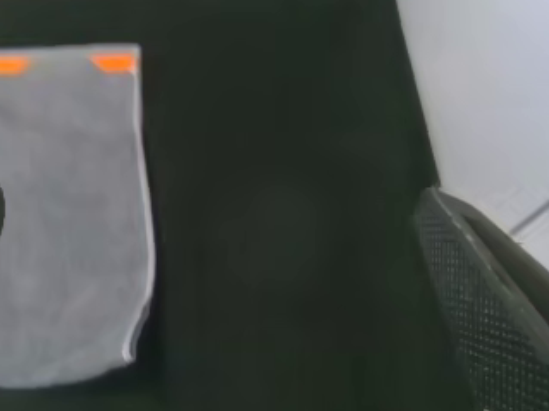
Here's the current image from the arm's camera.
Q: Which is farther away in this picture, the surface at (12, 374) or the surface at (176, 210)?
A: the surface at (176, 210)
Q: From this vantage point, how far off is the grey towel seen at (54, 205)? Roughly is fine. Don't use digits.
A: four hundred ninety-three millimetres
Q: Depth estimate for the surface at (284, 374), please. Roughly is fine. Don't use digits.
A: four hundred fifty-nine millimetres
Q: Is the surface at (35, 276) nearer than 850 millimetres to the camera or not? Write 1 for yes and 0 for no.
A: 1
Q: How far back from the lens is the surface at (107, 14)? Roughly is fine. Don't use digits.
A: six hundred five millimetres
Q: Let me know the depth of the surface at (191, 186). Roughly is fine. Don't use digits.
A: five hundred twenty-four millimetres
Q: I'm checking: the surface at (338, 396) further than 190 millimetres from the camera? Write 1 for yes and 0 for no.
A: 1
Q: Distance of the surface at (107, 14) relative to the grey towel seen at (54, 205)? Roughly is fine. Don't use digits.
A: two hundred forty-one millimetres
